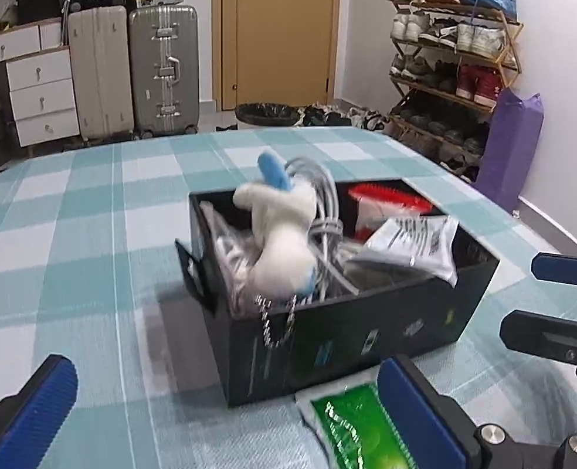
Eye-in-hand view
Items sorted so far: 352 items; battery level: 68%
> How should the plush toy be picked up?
Gently, by its soft body
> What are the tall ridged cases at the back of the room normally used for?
Carrying belongings when travelling
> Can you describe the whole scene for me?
An open black box holding a white and blue plush toy, a bundled cable and some packets sits on a checked table, with a green packet in front of it. Behind the table are two suitcases, white drawers, a wooden door and a rack of shoes. Parts of the gripper show at the edges of the picture.
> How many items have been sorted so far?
So far, 352 items have been sorted.
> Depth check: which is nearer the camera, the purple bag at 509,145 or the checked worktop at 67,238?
The checked worktop.
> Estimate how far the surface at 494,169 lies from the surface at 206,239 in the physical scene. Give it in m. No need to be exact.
1.5 meters.
